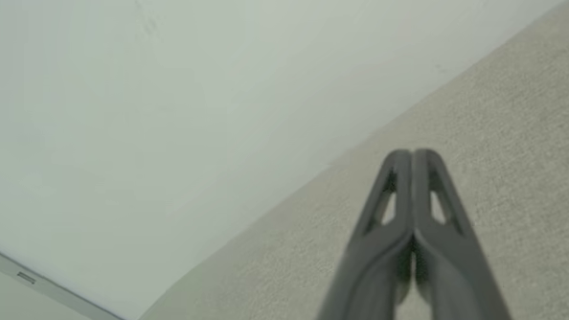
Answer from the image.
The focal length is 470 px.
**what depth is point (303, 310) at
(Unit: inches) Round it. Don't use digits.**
Fourteen inches

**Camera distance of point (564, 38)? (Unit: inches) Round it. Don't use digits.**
Twelve inches

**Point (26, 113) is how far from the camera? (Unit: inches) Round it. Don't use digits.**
Thirty-five inches

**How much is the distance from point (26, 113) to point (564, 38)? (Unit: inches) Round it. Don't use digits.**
Thirty-three inches

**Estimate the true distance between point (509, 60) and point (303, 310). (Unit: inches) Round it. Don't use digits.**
Ten inches

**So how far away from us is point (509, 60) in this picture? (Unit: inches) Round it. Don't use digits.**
Fourteen inches

